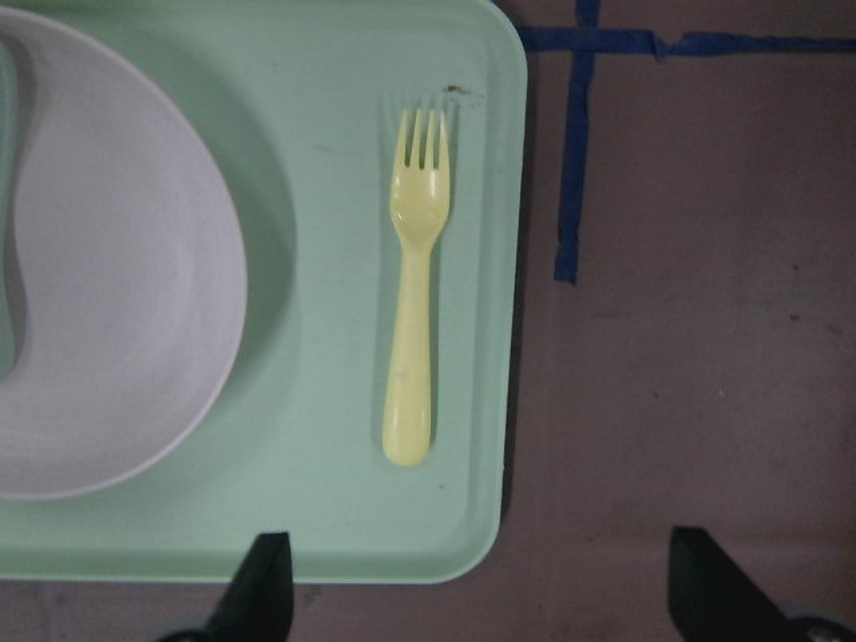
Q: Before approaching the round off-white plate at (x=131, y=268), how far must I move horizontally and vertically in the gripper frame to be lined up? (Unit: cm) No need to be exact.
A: Go 14 centimetres left and 7 centimetres up.
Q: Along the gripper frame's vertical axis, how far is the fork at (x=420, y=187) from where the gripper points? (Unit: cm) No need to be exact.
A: The gripper's vertical error to the fork at (x=420, y=187), expressed in its own frame, is 10 centimetres up.
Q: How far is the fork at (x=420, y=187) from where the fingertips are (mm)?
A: Looks like 156 millimetres.
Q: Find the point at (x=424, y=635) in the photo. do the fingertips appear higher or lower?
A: In the photo, the fingertips appear higher than the point at (x=424, y=635).
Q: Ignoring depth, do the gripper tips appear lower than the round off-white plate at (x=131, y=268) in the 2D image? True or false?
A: True.
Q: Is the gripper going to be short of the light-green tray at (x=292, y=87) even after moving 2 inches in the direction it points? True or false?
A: true
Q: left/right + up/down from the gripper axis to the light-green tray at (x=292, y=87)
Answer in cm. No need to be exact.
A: The gripper should go 7 centimetres left and 14 centimetres up.
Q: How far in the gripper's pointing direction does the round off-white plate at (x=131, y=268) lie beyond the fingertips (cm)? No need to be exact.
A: Around 11 centimetres forward.
